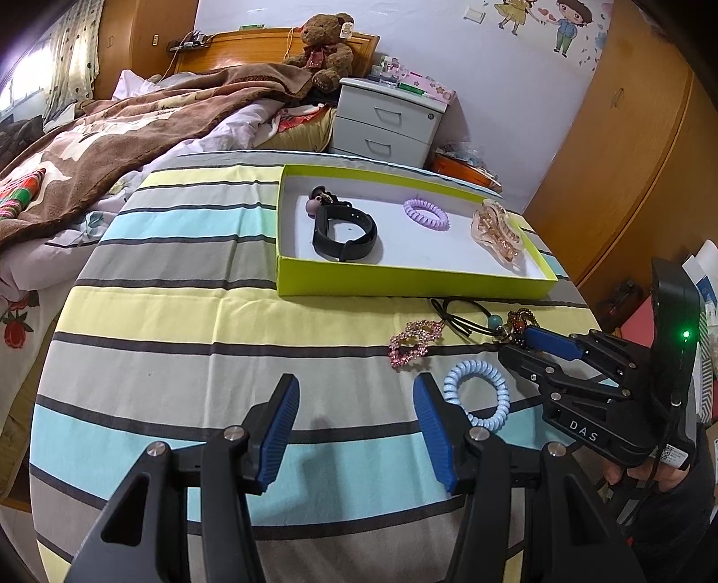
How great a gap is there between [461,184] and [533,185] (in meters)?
1.19

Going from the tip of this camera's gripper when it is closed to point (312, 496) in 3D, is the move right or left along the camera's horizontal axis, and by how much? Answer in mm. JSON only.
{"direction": "left", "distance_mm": 21}

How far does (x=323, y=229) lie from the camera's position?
0.686 ft

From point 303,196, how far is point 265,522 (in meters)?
0.28

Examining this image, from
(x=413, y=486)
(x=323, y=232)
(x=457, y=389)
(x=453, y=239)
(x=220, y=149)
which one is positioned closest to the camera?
(x=413, y=486)

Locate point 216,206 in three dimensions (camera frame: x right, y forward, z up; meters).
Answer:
(-0.137, 0.235, 0.101)

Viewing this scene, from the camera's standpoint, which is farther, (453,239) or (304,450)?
(453,239)

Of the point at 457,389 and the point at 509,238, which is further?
the point at 509,238

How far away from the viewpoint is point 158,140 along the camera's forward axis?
0.42 metres

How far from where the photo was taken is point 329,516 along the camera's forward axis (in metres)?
0.11

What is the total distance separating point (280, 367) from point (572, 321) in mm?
322

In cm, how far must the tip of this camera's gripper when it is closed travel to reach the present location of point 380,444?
4.3

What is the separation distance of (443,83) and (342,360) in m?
1.47

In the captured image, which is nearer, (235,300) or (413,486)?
(413,486)

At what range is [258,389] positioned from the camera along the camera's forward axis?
14.2 cm

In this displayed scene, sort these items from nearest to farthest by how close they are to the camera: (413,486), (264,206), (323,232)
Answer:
(413,486) < (323,232) < (264,206)

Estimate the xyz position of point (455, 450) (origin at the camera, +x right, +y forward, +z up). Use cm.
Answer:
(3.0, 7.2, -4.3)

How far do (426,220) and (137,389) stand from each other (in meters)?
0.29

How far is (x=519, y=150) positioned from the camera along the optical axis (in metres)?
1.08

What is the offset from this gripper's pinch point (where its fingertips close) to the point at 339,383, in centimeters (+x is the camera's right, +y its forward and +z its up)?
(-0.9, 2.7, -0.9)

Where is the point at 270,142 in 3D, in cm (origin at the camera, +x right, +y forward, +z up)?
(-25.6, 70.2, 50.6)

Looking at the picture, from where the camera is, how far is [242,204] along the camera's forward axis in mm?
243

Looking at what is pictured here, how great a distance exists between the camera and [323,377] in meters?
0.16

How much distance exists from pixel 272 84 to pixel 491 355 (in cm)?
106.5

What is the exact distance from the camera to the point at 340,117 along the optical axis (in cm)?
88.1

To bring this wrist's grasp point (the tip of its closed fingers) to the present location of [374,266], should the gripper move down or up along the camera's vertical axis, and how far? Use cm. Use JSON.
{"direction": "up", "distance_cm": 6.2}

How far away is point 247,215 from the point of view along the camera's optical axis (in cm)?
23.3
